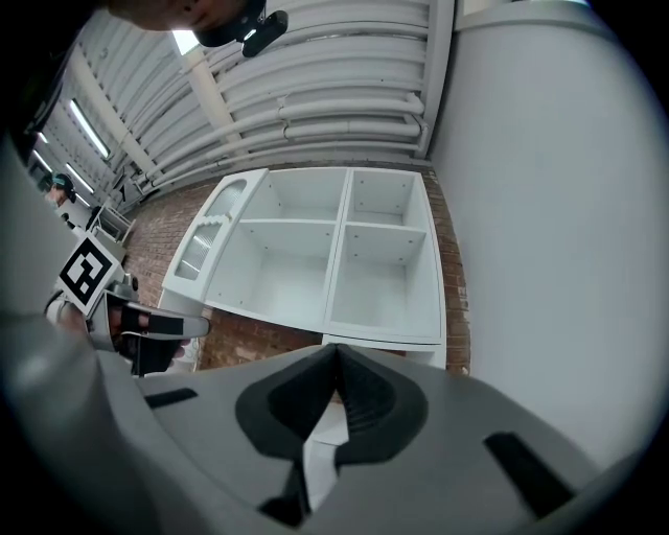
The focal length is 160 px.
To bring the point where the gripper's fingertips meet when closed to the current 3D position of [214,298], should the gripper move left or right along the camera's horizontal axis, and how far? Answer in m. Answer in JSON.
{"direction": "left", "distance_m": 0.411}

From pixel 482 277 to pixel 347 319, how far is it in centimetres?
61.6

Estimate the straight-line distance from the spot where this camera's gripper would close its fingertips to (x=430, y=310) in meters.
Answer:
0.381

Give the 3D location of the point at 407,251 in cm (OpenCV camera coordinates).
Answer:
(25.7, -6.3, 55.5)

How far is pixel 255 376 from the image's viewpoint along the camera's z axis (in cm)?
6.0

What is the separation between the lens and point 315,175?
654 millimetres

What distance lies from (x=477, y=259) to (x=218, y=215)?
3.778 ft

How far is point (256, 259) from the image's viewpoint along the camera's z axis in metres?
0.682

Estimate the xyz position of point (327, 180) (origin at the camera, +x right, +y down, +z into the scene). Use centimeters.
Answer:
(-4.5, -40.5, 67.1)

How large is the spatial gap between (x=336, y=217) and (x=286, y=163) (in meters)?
0.961

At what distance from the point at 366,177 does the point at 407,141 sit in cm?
78.9

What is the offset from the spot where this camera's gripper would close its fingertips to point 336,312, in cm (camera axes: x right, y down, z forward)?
(0.3, 6.4, 30.0)

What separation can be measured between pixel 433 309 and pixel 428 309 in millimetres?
31

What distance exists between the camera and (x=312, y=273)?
2.264 ft

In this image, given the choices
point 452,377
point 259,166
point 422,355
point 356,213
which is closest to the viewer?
point 452,377

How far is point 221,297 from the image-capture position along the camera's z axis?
19.09 inches

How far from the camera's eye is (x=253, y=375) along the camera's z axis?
0.061m

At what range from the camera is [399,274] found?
647 mm

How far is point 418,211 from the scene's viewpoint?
1.744ft

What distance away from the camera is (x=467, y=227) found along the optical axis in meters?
0.668

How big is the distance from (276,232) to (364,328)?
18.09 inches

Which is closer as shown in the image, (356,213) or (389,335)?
(389,335)

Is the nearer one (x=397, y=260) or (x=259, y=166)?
(x=397, y=260)

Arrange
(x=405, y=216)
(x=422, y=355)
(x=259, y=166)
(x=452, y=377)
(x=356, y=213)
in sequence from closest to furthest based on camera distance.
1. (x=452, y=377)
2. (x=422, y=355)
3. (x=405, y=216)
4. (x=356, y=213)
5. (x=259, y=166)

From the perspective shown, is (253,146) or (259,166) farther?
(259,166)

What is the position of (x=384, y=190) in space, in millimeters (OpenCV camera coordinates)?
(213, -355, 665)

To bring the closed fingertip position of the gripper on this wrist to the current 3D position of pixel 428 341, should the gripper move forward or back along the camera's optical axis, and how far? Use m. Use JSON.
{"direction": "forward", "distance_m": 0.217}
